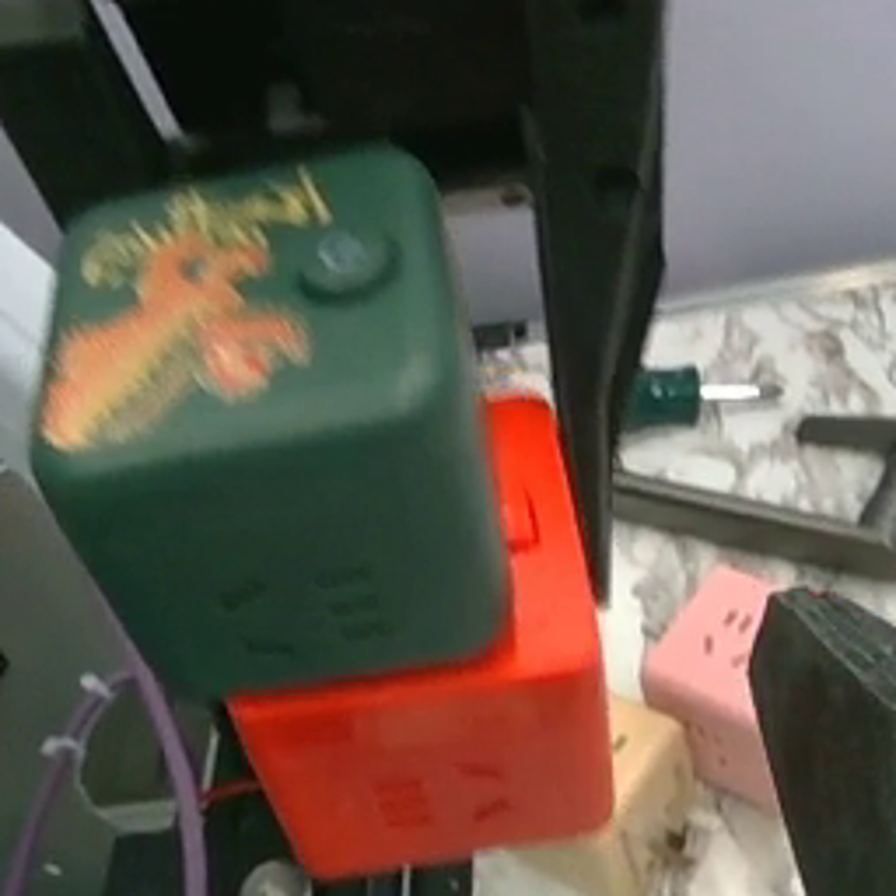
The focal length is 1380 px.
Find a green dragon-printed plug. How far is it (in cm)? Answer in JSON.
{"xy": [264, 474], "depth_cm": 17.0}
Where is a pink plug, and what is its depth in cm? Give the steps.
Pixel: (701, 659)
Edge pixels: (705, 579), (711, 786)
Size in the image = √((711 − 705)² + (786 − 579)²) = 207 px
Actual size ≈ 7.7 cm
Depth = focal length × actual size / size in the image = 1380 × 7.7 / 207 = 51.3 cm
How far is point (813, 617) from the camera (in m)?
0.130
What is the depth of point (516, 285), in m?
0.793
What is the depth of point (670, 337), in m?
0.720
